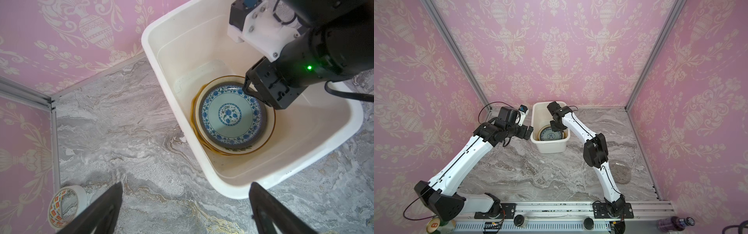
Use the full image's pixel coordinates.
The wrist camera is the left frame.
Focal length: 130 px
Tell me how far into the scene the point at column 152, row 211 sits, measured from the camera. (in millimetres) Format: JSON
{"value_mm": 329}
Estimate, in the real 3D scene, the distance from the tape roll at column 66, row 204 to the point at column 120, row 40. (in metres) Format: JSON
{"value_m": 0.479}
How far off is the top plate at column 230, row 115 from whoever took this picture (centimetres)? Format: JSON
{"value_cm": 31.9}
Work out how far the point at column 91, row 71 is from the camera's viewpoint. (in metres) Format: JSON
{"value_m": 0.489}
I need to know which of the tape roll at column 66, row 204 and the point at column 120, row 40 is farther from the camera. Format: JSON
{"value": "point at column 120, row 40"}
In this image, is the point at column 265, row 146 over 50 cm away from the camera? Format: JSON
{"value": false}
